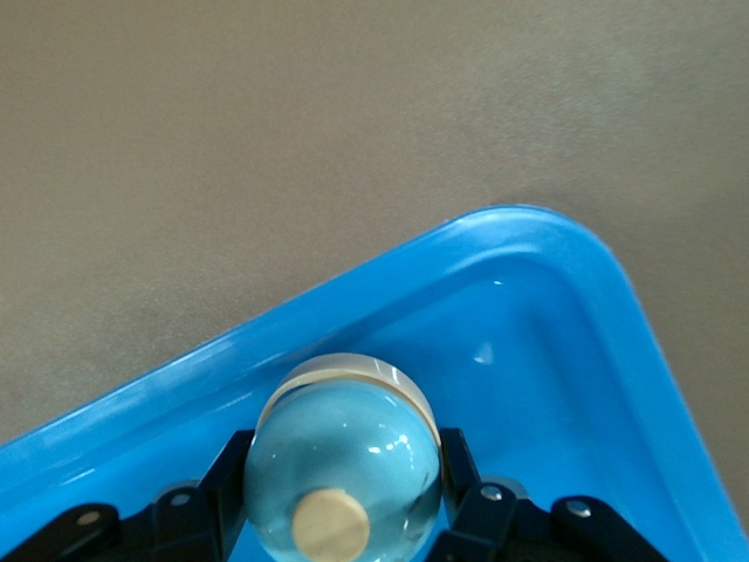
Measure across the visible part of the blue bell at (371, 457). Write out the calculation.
Actual size: about 5.5 cm
Edges: (247, 457), (441, 457)
Size in the image = 441 - 247 = 194 px
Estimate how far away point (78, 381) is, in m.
0.17
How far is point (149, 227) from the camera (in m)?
0.17
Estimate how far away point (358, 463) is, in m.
0.12
